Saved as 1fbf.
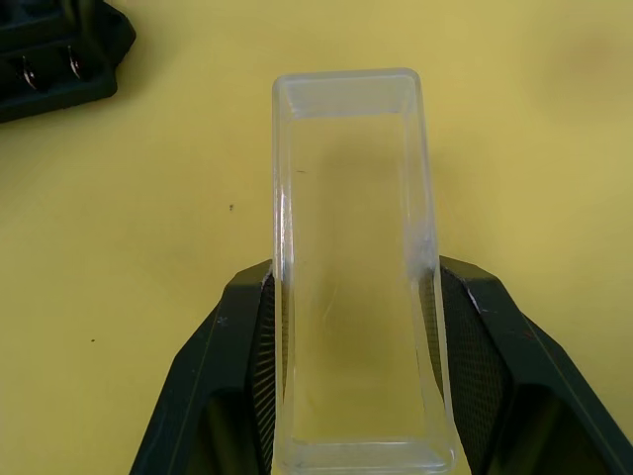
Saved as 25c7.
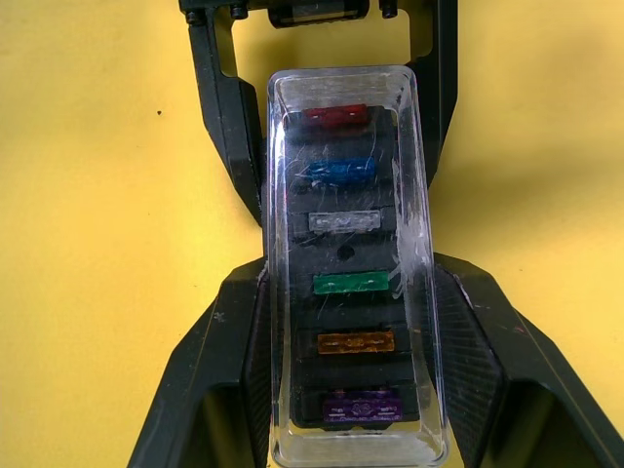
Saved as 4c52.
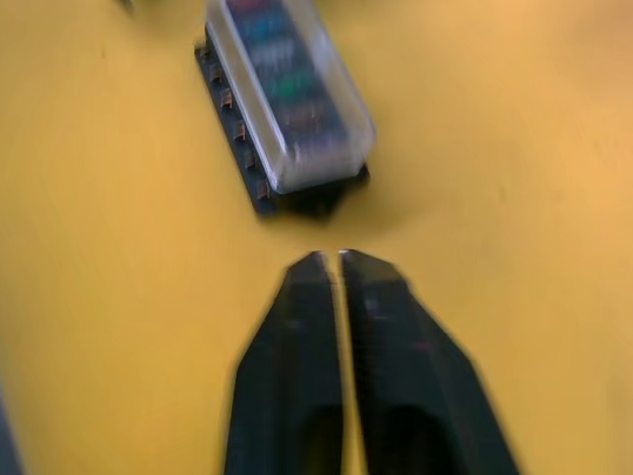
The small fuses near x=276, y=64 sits 18.7 cm from the camera.
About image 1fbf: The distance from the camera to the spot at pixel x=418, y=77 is 9.4 cm.
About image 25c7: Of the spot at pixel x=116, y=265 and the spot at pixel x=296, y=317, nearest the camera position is the spot at pixel x=296, y=317.
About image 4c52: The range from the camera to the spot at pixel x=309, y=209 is 19.7 cm.
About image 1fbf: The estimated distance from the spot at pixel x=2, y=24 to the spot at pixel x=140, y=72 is 3.9 cm.
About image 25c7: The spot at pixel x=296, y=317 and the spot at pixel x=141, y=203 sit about 8.1 cm from each other.
